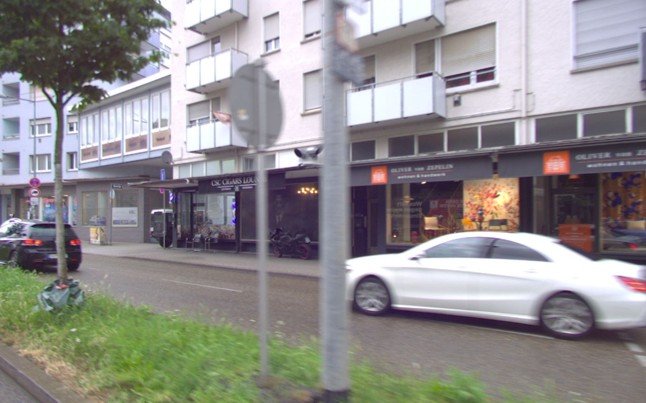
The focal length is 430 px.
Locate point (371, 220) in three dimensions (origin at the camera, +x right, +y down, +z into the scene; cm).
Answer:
(198, 76, 1798)

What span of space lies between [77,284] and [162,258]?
28.1 feet

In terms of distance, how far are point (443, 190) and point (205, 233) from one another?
11.2 m

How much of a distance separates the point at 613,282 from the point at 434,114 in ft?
27.4

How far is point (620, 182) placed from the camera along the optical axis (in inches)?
525

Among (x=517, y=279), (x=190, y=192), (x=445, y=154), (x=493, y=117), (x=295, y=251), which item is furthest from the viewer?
(x=190, y=192)

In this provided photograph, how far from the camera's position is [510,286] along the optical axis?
19.8 ft

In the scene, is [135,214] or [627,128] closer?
[627,128]

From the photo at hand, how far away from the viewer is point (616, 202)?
526 inches

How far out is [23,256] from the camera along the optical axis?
11.1 meters

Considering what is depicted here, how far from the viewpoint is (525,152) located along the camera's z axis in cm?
1033

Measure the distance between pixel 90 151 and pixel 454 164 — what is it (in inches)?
1017

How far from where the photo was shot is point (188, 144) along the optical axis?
19.5 metres

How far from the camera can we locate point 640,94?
11.0 meters

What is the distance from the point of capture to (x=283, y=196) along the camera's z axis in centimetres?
1748

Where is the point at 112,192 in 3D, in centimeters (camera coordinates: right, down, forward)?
(-1414, -60, 2840)

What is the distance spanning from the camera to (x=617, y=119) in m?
13.6

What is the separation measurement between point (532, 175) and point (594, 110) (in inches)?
121

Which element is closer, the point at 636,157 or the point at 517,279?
the point at 517,279

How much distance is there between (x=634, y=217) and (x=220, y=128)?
14.8 metres

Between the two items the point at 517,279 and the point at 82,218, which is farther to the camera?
the point at 82,218

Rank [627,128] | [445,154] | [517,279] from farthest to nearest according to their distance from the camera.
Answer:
[445,154]
[627,128]
[517,279]

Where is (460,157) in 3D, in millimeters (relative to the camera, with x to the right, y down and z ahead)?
(3467, -1093, 11193)
